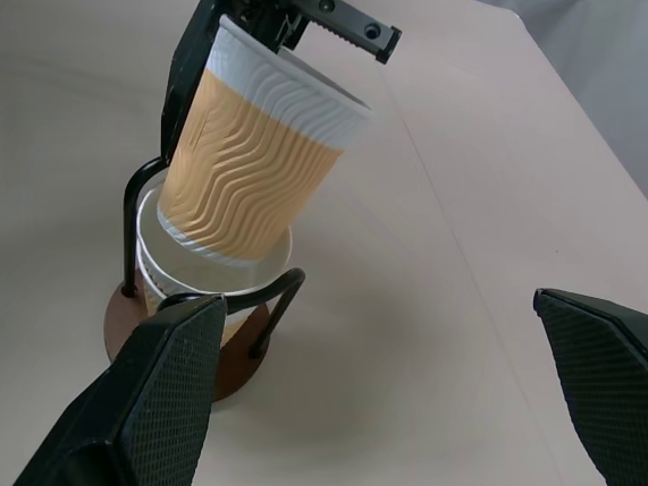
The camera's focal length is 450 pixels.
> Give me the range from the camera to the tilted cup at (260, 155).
Roughly 6.7 inches.
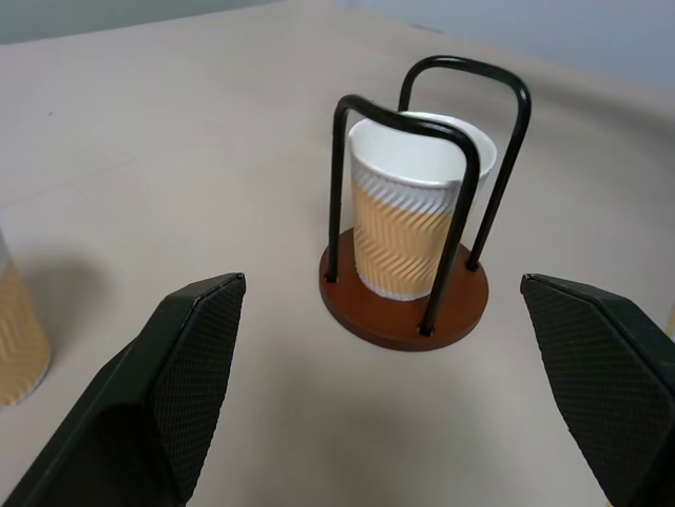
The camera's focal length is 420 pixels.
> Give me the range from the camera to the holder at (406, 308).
Roughly 9.3 inches.
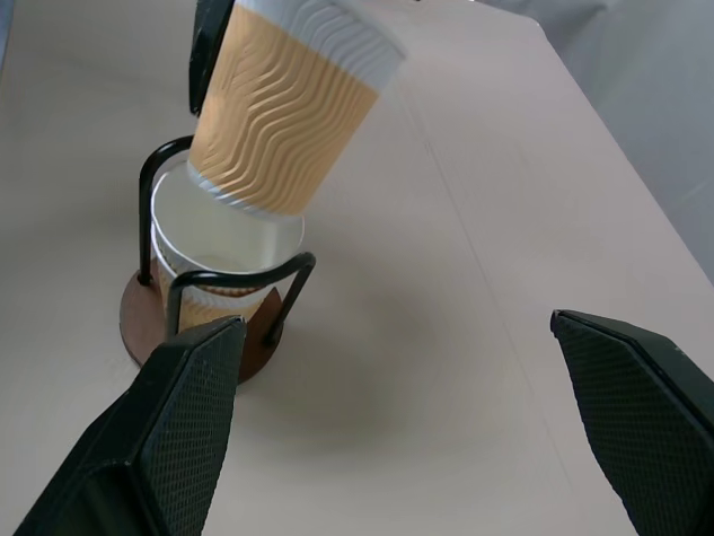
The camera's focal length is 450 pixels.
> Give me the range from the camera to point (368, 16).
Roughly 5.8 inches.
